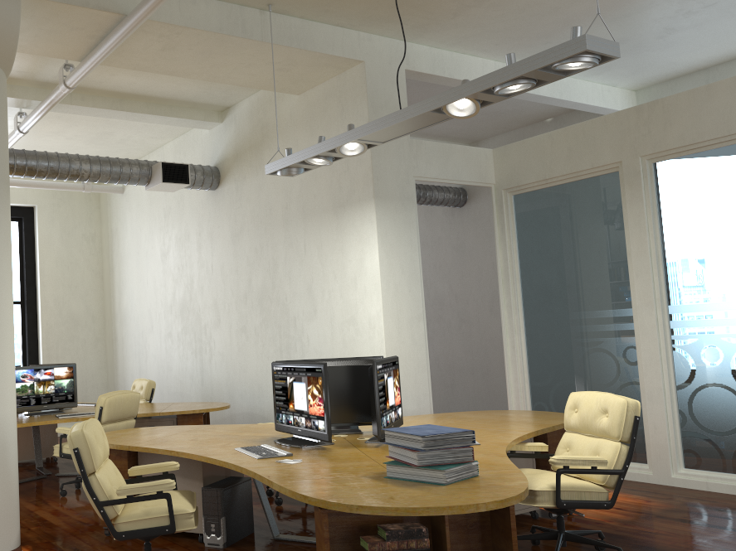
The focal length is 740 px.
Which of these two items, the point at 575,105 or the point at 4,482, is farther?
the point at 575,105

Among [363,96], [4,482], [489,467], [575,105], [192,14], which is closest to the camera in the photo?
[489,467]

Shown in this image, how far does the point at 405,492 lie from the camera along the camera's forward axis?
3.43m

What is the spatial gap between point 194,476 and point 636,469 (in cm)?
426

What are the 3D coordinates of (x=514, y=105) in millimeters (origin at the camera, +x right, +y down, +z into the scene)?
(1900, -2292, 10654)

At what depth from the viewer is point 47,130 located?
9.29 metres

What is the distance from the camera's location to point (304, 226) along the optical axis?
8132 millimetres

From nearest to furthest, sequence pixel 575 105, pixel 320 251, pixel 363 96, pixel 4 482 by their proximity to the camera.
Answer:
pixel 4 482 < pixel 363 96 < pixel 320 251 < pixel 575 105

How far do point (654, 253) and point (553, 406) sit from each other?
185cm

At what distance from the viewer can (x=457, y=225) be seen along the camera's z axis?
12755 mm

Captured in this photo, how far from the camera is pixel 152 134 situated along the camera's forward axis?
32.9 feet

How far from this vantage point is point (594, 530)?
5.13m

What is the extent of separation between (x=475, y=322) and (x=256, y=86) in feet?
20.2

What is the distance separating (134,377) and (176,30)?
680 cm

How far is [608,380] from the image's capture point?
7.70 meters

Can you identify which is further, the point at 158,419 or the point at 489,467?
the point at 158,419

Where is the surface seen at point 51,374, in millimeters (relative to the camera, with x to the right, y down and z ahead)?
(-3536, 1135, 7810)

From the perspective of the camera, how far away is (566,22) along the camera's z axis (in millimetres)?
7948

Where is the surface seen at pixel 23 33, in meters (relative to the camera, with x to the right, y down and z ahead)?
(-2.85, -2.05, 5.74)

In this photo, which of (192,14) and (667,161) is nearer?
(192,14)

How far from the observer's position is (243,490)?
17.8 ft

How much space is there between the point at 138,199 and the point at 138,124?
2018 mm

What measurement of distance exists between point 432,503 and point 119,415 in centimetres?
456
